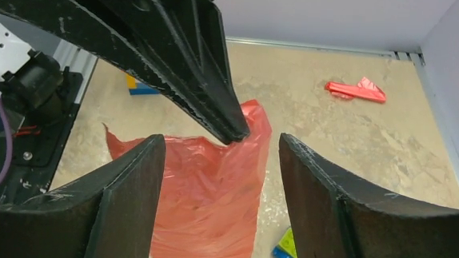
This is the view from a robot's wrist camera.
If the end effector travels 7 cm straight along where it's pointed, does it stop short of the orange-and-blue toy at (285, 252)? nope
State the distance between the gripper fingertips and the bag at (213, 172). 2.6 cm
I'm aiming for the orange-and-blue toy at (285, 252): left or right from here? right
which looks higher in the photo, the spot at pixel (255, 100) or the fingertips the spot at pixel (255, 100)
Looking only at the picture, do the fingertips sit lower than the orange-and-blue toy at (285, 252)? nope
